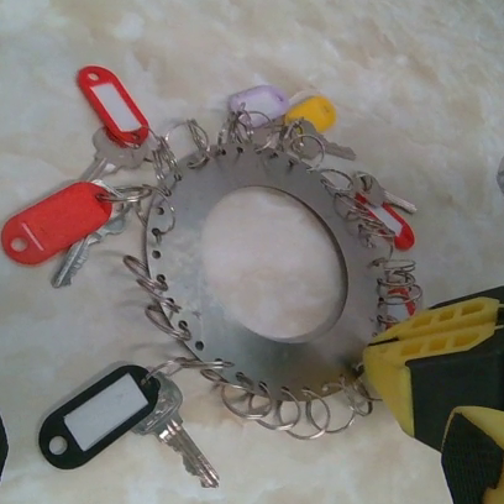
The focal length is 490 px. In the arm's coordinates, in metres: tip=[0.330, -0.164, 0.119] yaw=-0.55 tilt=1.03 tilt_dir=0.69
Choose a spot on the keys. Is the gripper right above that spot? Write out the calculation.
Keys: pixel (85, 248)
Going straight down, the gripper lands at: (88, 464)
Gap right in the image: about -0.012 m
Gap up in the image: about 0.085 m
Image right, in the arm's axes = (cos(yaw), sin(yaw)) = (cos(-0.55), sin(-0.55)) = (0.853, -0.523)
Image up, in the arm's axes = (-sin(yaw), cos(yaw)) = (0.523, 0.853)
Move = gap right * image right + gap up * image up = -0.012 * (0.853, -0.523) + 0.085 * (0.523, 0.853) = (0.034, 0.079) m
New position = tip + move = (0.330, -0.164) + (0.034, 0.079) = (0.364, -0.085) m
Length of the move = sqrt(0.034^2 + 0.079^2) = 0.086 m
Lined up (within 0.02 m)? 0.086 >= 0.02, so no
